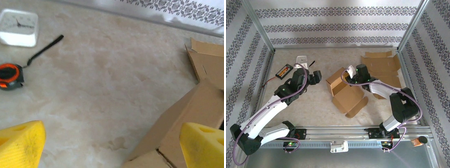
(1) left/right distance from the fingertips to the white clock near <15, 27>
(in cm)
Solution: I'd say 23.6 centimetres to the left.
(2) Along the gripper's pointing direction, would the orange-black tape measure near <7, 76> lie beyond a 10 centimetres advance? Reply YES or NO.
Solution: YES.
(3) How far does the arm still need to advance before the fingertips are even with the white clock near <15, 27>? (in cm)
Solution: Still 32.5 centimetres.
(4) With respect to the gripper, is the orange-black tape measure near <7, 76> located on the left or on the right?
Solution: That's left.
